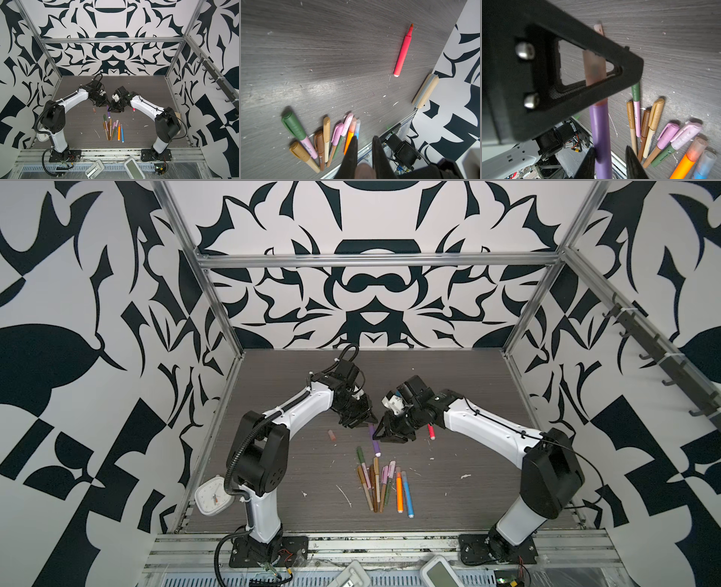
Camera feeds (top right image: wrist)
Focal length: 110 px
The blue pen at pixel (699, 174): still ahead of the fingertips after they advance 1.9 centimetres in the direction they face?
yes
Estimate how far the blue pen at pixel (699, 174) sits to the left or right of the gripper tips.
13.6 centimetres right, more or less.
